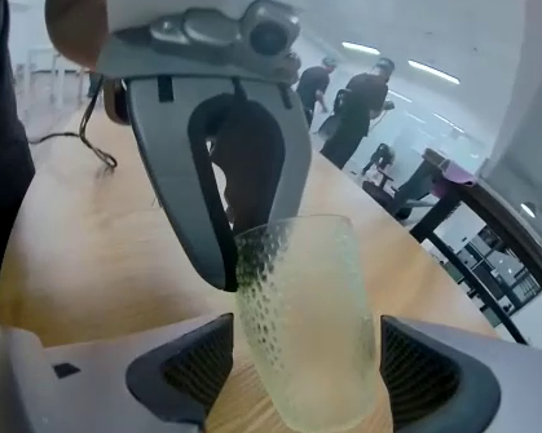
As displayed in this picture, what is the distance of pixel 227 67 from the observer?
0.101 metres

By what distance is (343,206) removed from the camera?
0.466 m

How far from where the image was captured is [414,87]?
3.604 meters

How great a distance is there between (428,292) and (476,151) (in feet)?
17.229

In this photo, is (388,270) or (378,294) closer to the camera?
(378,294)

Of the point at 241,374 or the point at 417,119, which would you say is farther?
the point at 417,119

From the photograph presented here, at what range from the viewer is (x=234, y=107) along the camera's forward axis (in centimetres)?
11.4

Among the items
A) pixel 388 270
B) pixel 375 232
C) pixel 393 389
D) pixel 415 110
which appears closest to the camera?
pixel 393 389

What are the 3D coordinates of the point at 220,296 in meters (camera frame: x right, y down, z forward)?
(-0.055, 0.085, 0.199)

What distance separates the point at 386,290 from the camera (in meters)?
0.272

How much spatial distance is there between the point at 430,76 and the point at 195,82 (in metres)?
5.910

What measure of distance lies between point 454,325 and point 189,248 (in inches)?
19.23

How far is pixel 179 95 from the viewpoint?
0.297 ft

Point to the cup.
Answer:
(308, 323)

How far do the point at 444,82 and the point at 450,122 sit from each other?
999 millimetres

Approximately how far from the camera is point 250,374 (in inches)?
5.60

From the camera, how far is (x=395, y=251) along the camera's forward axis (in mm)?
392

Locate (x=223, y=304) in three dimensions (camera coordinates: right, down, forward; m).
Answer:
(-0.052, 0.091, 0.193)
